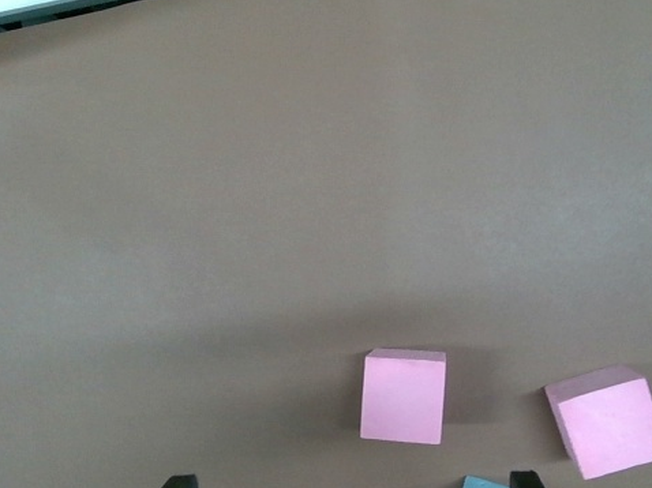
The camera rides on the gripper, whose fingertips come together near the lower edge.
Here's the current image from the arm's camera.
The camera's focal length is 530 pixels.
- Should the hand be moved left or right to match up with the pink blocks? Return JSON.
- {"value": "right"}
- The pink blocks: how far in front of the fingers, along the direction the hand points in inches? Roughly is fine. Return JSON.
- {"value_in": 9}
